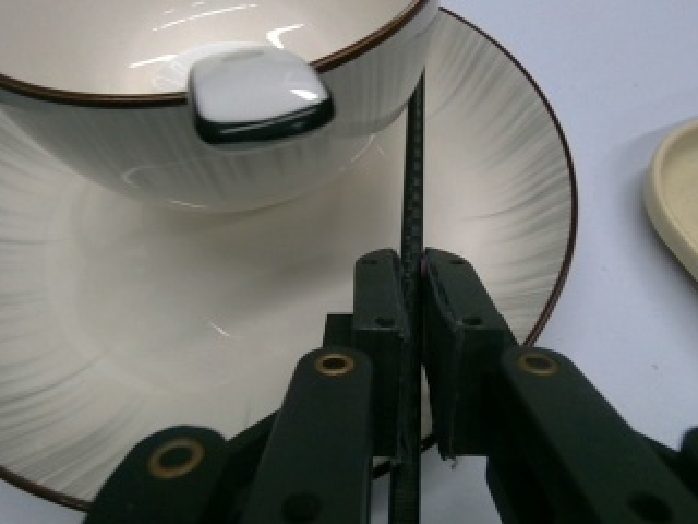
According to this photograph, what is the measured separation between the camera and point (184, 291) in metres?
0.139

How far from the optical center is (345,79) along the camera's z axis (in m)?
0.091

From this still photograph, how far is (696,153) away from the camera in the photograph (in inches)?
6.26

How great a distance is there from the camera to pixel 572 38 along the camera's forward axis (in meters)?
0.199

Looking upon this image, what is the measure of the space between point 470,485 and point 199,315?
0.085m

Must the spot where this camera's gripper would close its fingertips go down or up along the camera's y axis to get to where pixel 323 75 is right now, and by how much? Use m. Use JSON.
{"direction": "up", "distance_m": 0.041}

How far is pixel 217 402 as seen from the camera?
120mm

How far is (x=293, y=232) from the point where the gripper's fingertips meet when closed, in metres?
0.049

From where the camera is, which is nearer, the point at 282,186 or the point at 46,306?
the point at 282,186

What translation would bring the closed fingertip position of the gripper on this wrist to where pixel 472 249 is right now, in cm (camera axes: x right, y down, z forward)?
(2.3, -1.0, 2.6)

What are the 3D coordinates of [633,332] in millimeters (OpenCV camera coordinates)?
(82, 20, 133)

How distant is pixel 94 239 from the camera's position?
0.486ft

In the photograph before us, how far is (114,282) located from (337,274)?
0.066 meters

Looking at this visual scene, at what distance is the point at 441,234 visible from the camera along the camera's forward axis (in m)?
0.144

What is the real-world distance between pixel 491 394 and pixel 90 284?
0.394 ft

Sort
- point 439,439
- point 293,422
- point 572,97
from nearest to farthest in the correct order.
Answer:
point 293,422
point 439,439
point 572,97

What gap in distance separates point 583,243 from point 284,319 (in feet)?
0.318

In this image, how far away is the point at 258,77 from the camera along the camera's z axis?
0.205ft

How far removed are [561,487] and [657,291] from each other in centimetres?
11.6

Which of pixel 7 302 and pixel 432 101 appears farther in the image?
pixel 432 101

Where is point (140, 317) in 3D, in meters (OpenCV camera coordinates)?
(-0.059, 0.016, 0.135)

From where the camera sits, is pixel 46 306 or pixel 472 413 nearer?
pixel 472 413

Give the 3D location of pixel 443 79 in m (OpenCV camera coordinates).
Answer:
(0.033, -0.063, 0.163)

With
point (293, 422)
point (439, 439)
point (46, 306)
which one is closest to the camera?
point (293, 422)

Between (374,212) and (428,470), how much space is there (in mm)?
76

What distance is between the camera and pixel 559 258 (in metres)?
0.112

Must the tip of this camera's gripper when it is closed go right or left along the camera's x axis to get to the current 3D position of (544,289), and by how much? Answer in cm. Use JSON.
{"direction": "right", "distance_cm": 3.3}
